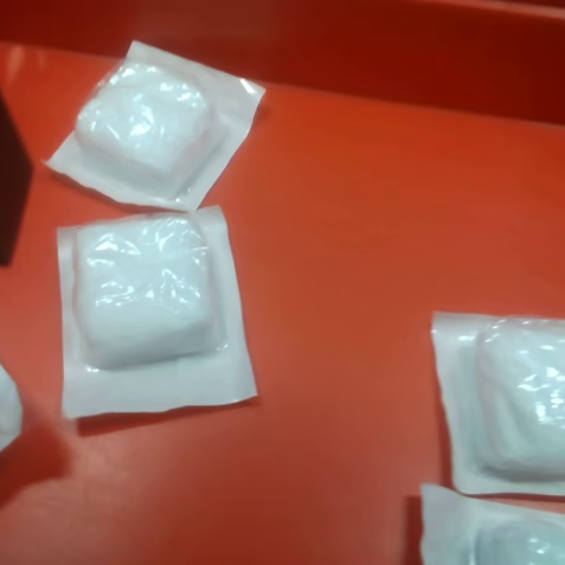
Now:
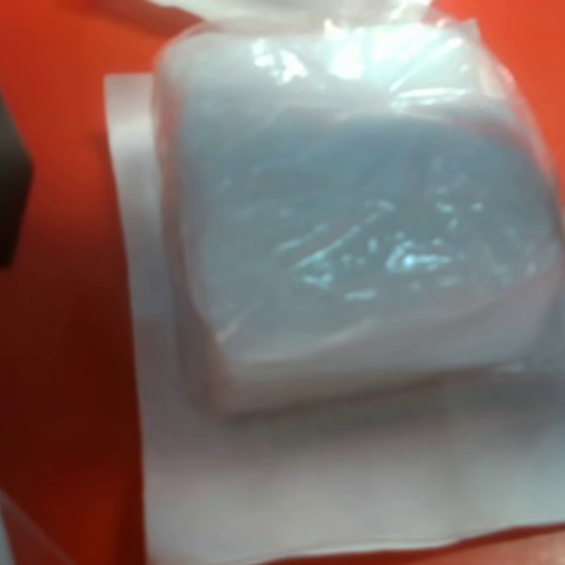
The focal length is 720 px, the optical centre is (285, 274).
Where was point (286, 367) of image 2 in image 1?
[113, 352]
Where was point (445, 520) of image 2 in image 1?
[167, 405]
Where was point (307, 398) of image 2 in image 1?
[123, 363]
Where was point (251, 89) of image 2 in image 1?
[106, 252]
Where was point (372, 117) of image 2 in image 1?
[148, 265]
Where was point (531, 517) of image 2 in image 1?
[197, 404]
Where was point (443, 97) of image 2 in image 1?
[176, 257]
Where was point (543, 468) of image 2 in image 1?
[205, 388]
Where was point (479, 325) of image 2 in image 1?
[181, 339]
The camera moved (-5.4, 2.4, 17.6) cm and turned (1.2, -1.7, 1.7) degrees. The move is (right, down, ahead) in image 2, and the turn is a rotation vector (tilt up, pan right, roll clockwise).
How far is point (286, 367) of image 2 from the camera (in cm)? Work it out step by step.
Match in image 1: (113, 352)
Lens distortion: small
With the camera's turn undone = (113, 352) rotated by (-1.2, 1.7, -1.7) degrees = (138, 371)
Shift in x = 138 − 286 = -148 px
Pixels from centre = 138 − 285 = -147 px
Depth = (focal length × move right − pixels from centre × move ahead) / shift = (720 × (-5.4) − (-147) × 17.6) / (-148) = (-3888 − (-2587.2)) / (-148) = -1300.8 / (-148) = 8.8 cm
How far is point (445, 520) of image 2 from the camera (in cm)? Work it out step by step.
Match in image 1: (167, 405)
Lens distortion: small
With the camera's turn undone = (167, 405) rotated by (-1.2, 1.7, -1.7) degrees = (193, 423)
Shift in x = 193 − 445 = -252 px
Pixels from centre = 193 − 285 = -92 px
Depth = (focal length × move right − pixels from centre × move ahead) / shift = (720 × (-5.4) − (-92) × 17.6) / (-252) = (-3888 − (-1619.2)) / (-252) = -2268.8 / (-252) = 9.0 cm
